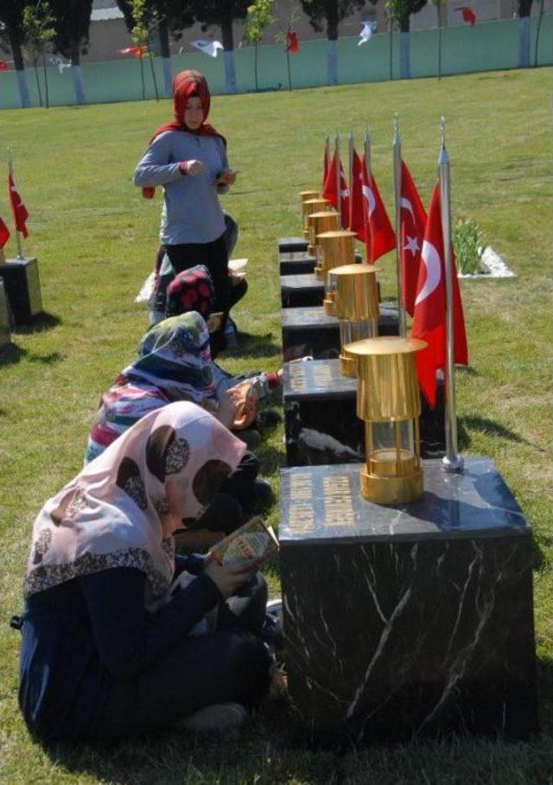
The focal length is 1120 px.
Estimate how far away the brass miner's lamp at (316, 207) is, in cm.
781.6
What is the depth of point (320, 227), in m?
6.371
